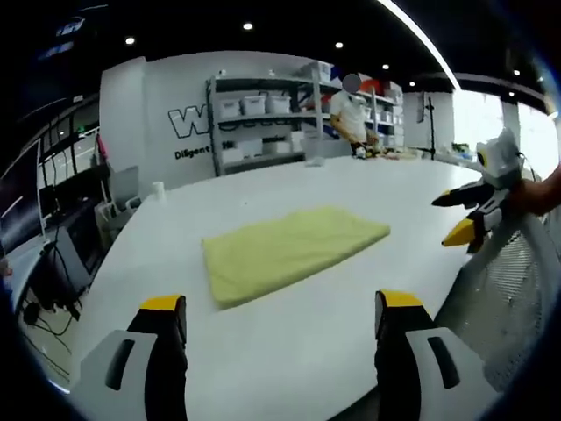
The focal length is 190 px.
Does pixel (283, 192) lie beyond 200 cm of the camera? Write 1 for yes and 0 for no.
=> 0
Find the distance between the garment seen at (287, 252) and the table seen at (289, 351).
=> Roughly 19.0 cm in a straight line.
What's the range from the camera to the garment seen at (287, 252)?
=> 33.2 cm from the camera.
please estimate depth for the table seen at (289, 351)
=> 15.8 cm or so.
